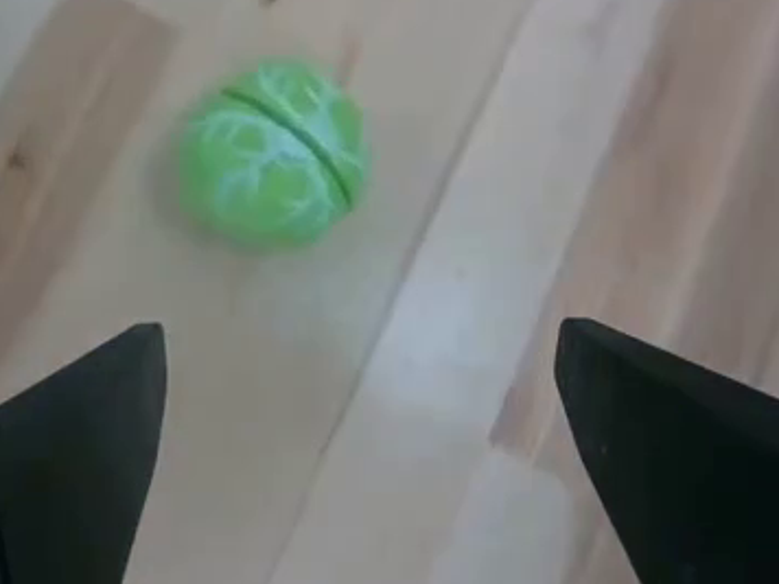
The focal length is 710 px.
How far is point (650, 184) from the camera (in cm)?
23.4
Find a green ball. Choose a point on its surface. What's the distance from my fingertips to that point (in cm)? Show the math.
Where the fingertips would meet: pixel (365, 347), depth ≈ 10.9 cm
Green ball: pixel (276, 162), depth ≈ 17.4 cm
Forward = object depth - fingertip depth = 17.4 - 10.9 = 6.5 cm
Right of the fingertips ≈ -1.5 cm
Down from the fingertips ≈ -3.4 cm
Total distance = √(forward² + right² + down²) = √(6.5² + (-1.5)² + (-3.4)²) = 7.5 cm
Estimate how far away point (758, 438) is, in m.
0.07
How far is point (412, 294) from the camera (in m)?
0.22
